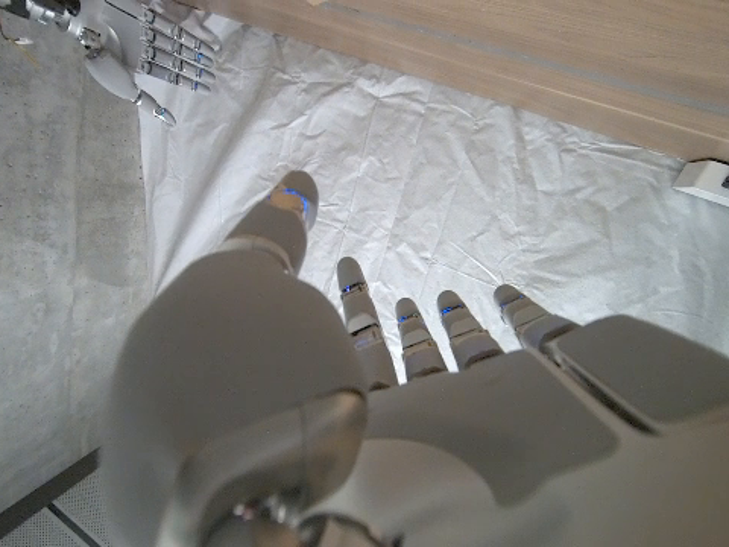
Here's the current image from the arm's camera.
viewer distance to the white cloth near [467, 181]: 0.777 meters
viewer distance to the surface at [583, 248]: 0.719 meters
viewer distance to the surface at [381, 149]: 0.823 meters
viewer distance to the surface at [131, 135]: 1.038 meters
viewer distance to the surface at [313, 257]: 0.928 meters
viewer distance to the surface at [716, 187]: 0.603 meters
